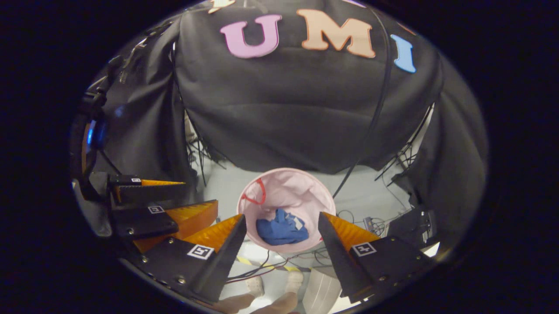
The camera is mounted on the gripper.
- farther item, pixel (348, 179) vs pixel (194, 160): pixel (194, 160)
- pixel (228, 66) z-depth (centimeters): 41
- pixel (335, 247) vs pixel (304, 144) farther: pixel (304, 144)
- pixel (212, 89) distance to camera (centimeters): 49
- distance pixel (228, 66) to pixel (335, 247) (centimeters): 66
